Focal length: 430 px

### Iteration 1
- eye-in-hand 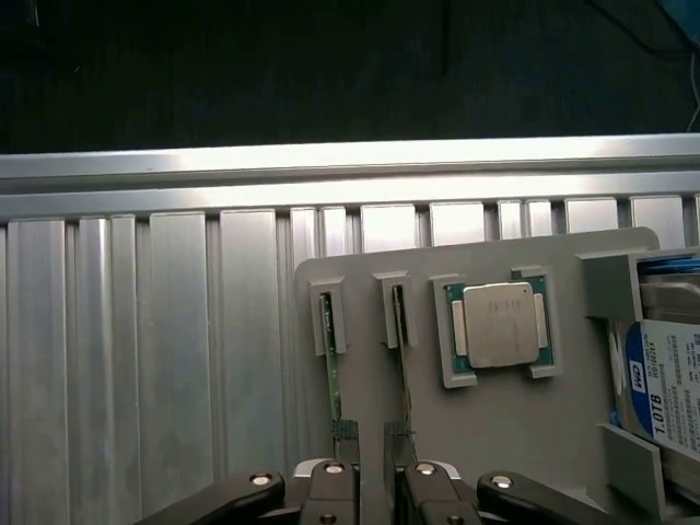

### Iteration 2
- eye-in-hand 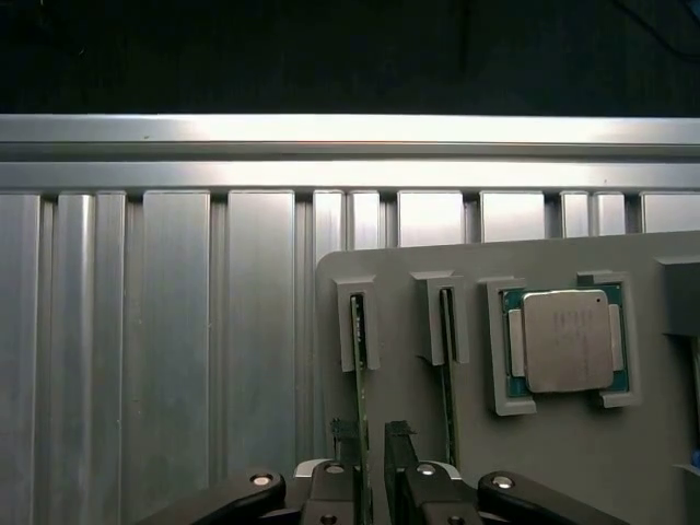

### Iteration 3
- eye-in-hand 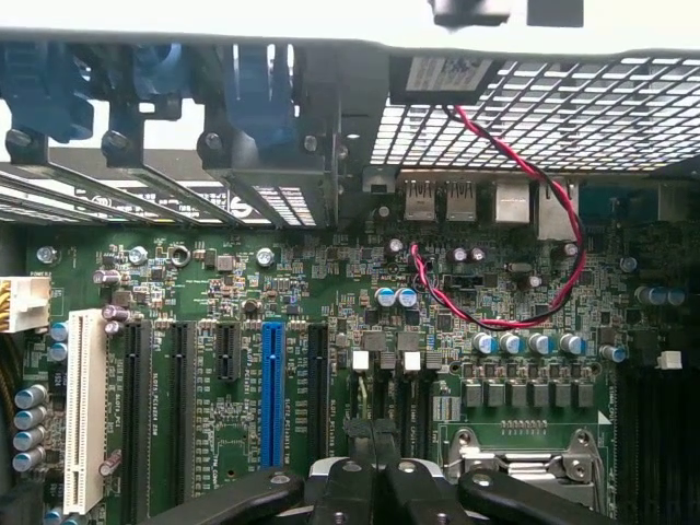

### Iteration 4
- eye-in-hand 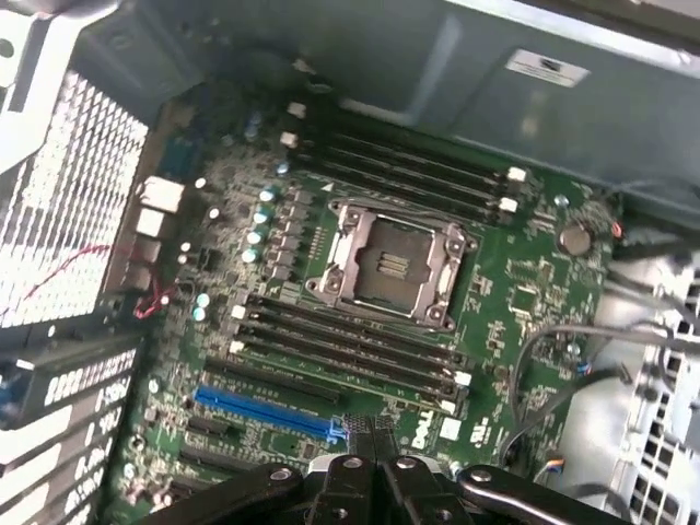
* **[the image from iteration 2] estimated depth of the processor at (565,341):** 18.0 centimeters
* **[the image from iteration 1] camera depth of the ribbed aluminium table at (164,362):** 23.9 centimeters
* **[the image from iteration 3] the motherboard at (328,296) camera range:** 20.2 centimeters
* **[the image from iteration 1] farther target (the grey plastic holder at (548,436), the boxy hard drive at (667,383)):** the grey plastic holder
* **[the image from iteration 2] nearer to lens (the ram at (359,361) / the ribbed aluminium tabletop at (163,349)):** the ram
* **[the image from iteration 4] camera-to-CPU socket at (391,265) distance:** 29.0 centimeters
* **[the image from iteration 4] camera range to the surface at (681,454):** 27.2 centimeters
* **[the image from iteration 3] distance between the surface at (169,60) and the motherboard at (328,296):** 13.4 centimeters
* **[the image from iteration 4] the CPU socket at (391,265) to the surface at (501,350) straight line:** 9.5 centimeters
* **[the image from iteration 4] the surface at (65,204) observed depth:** 20.0 centimeters
